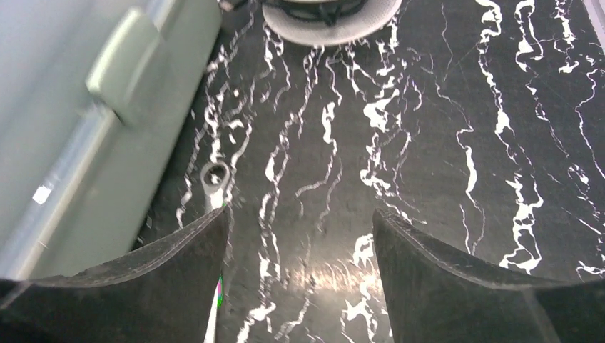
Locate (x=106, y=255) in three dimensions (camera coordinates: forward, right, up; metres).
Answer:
(0.273, -0.175, -0.072)

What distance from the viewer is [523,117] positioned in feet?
1.018

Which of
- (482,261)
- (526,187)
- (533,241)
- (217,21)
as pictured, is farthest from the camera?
(217,21)

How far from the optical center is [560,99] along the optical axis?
313 mm

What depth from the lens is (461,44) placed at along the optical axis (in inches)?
14.34

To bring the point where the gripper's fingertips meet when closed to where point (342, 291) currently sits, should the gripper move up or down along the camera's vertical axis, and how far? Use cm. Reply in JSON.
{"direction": "down", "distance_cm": 8.2}

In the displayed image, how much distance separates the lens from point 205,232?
0.374ft

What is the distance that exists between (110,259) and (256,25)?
34.8 centimetres

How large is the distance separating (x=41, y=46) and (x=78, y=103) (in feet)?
0.143

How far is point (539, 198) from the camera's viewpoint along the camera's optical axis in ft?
0.898

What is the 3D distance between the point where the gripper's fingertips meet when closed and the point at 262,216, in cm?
16.4

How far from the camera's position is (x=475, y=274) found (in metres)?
0.071

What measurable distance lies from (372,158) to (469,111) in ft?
0.381

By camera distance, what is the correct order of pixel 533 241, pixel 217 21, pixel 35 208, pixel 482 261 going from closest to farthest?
1. pixel 482 261
2. pixel 35 208
3. pixel 533 241
4. pixel 217 21

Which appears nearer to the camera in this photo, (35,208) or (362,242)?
(35,208)

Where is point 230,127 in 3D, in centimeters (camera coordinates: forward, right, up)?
(36.4, -8.6, 5.5)

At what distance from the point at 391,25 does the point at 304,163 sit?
22.4 cm

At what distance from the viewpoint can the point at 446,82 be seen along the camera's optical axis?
34.4cm

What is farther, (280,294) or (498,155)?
(498,155)

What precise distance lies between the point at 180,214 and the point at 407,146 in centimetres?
24.6

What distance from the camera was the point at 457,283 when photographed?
2.68 inches

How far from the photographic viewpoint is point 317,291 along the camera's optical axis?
10.59 inches

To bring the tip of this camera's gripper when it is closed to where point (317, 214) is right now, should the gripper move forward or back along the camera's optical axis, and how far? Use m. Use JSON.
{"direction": "forward", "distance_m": 0.151}

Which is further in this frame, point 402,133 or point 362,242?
point 402,133

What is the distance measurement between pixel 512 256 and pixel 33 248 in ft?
1.174

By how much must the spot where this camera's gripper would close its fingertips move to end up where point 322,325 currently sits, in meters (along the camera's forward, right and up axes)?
(0.107, 0.024, -0.108)

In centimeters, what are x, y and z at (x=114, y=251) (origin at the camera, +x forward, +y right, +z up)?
(28.2, -17.4, -7.0)
